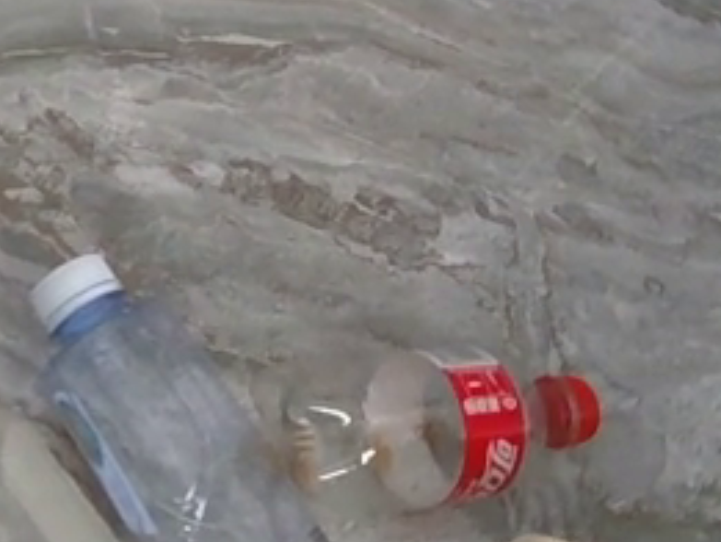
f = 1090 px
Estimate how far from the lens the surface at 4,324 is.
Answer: I'd say 41.0 cm.
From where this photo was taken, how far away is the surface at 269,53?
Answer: It's 56.5 cm away.
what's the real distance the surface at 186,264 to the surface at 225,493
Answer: About 11.4 cm apart.
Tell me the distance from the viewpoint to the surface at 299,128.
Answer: Its depth is about 54.9 cm.
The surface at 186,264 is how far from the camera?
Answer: Approximately 47.0 cm.
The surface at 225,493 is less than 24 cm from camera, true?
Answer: No.
